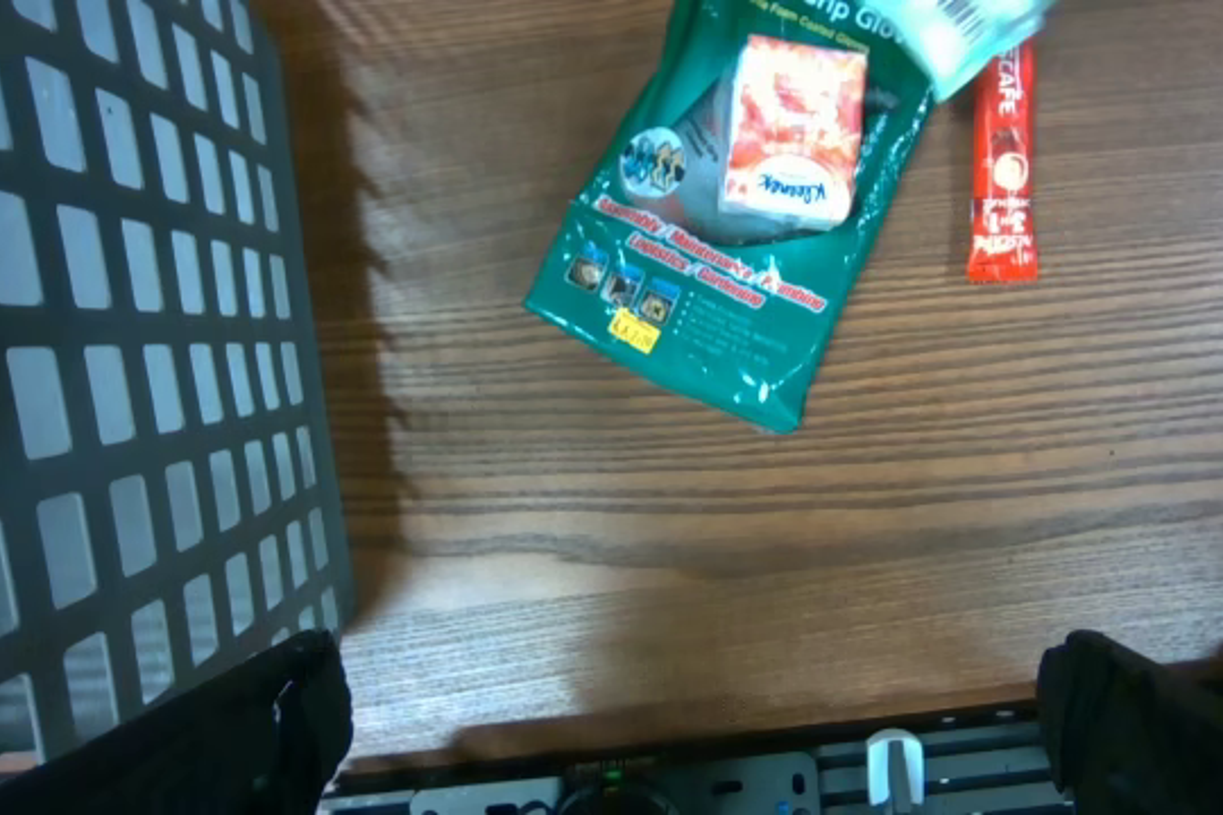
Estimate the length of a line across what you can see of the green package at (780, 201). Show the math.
Real size ≈ 12.4 cm
Edges: (619, 135), (872, 240)
Apparent size = √((872 - 619)² + (240 - 135)²) = 274 px
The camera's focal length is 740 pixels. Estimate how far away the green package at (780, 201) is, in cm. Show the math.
Distance = focal length × real size / apparent size = 740 × 12.4 / 274 = 33.5 cm
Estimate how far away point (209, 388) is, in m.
0.24
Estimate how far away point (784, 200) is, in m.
0.31
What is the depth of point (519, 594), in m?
0.37
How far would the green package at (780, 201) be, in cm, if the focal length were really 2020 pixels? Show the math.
Distance = focal length × real size / apparent size = 2020 × 12.4 / 274 = 91.4 cm
